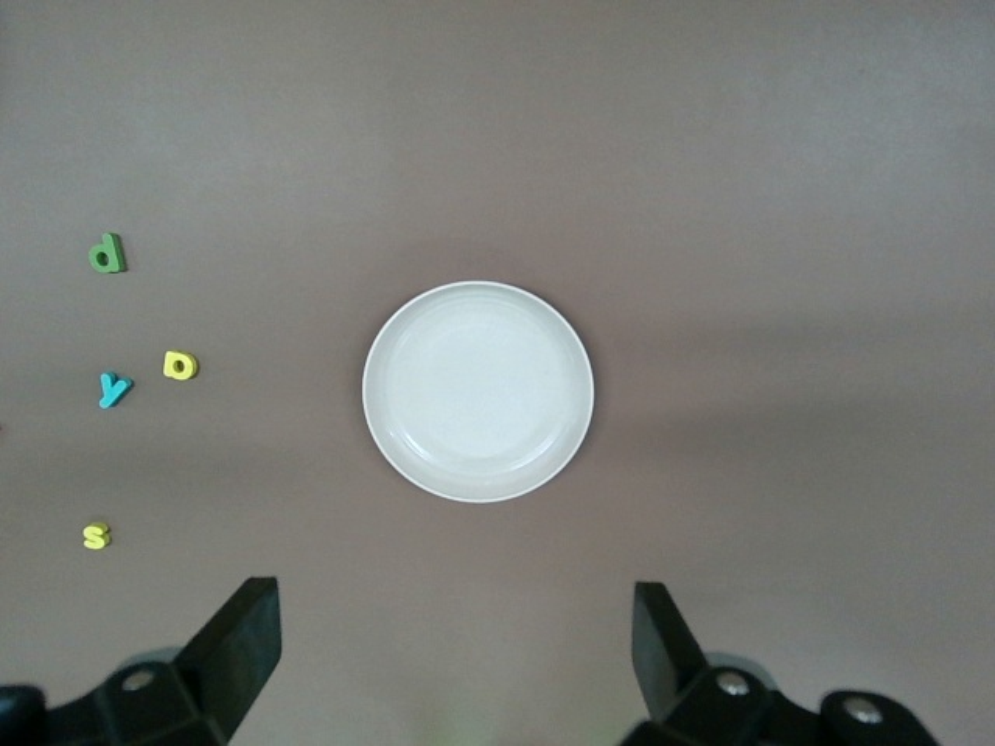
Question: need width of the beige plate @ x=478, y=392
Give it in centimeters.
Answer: 20.1

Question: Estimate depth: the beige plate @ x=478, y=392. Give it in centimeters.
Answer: 53.6

